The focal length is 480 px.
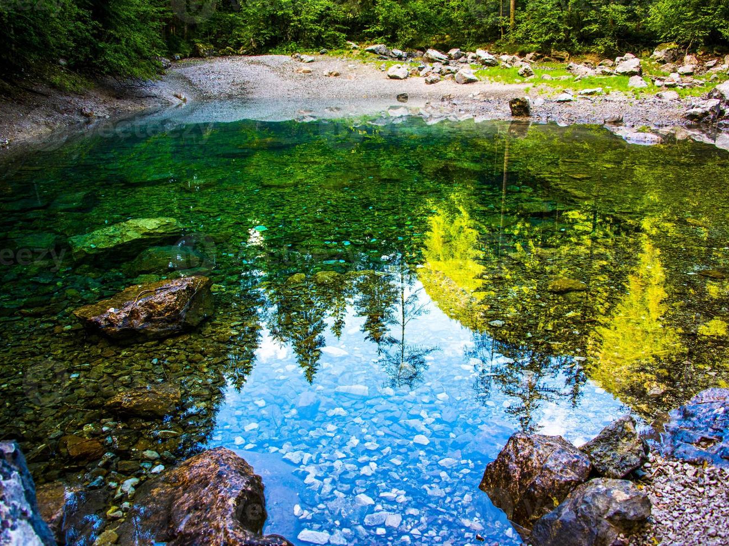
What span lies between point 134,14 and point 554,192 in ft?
70.9

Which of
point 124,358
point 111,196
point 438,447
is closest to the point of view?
point 438,447

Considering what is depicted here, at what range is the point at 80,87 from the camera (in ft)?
65.7

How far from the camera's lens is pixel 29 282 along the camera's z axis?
6.79m

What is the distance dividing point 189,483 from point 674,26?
1309 inches

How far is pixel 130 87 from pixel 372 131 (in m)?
13.0

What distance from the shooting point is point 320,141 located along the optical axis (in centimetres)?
1728

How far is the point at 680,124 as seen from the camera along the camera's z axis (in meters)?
18.4

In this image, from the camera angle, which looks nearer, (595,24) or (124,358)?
(124,358)

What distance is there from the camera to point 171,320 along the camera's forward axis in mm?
5292

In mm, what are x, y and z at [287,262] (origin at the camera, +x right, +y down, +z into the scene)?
(-1171, -167, 7444)

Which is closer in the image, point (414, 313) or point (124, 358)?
point (124, 358)

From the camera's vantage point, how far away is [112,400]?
13.8 feet

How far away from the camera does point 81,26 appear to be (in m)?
18.4

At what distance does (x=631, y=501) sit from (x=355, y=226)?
6752 mm

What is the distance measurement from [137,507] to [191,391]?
1345 mm

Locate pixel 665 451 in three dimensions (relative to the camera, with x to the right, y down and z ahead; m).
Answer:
(2.07, 1.23, 3.26)

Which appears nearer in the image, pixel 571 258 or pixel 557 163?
pixel 571 258

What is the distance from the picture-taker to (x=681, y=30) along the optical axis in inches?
1010

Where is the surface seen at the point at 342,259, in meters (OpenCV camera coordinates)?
(-0.33, -0.21, 7.47)

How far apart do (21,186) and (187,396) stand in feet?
31.7

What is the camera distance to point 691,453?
3.10 meters

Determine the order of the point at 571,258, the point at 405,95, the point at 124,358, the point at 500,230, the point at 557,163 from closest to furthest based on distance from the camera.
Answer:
1. the point at 124,358
2. the point at 571,258
3. the point at 500,230
4. the point at 557,163
5. the point at 405,95
